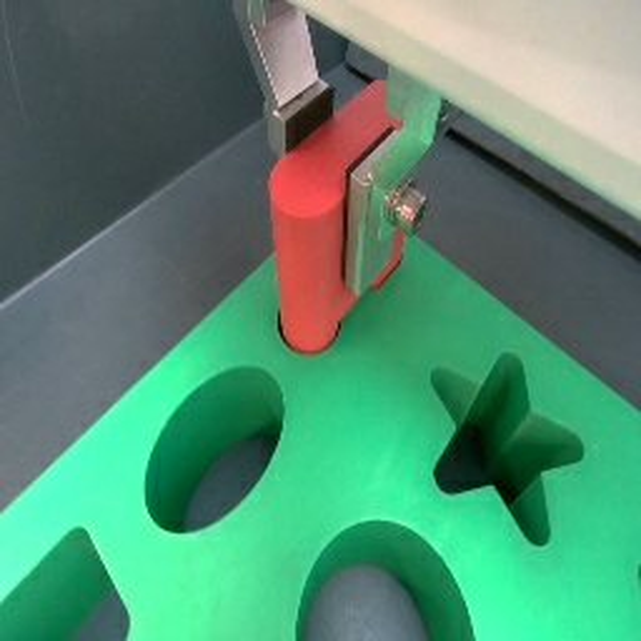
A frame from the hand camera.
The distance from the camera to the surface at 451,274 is 181 mm.
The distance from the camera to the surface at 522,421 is 156 mm.
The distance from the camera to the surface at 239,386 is 170 mm.
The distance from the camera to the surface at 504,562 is 125 mm.
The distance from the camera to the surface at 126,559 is 126 mm.
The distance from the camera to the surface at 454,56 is 72 mm.
